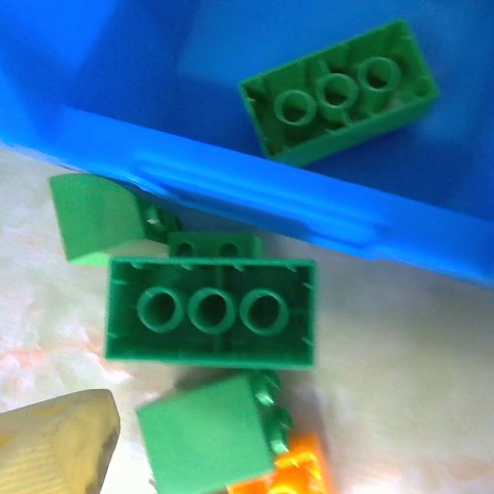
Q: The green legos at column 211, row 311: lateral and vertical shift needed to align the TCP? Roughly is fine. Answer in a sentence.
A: You point straight at the green legos at column 211, row 311 after moving 3 cm to the left and 0 cm up.
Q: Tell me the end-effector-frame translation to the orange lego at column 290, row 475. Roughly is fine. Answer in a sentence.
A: The fingertips will meet the orange lego at column 290, row 475 after a gripper-frame move of 1 cm to the left, 5 cm down and 2 cm forward.
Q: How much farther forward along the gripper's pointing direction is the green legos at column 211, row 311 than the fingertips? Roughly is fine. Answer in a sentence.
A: Measured along the approach axis, the fingertips are short of the green legos at column 211, row 311 by 4 cm.
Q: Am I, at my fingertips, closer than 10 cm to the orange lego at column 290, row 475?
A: yep
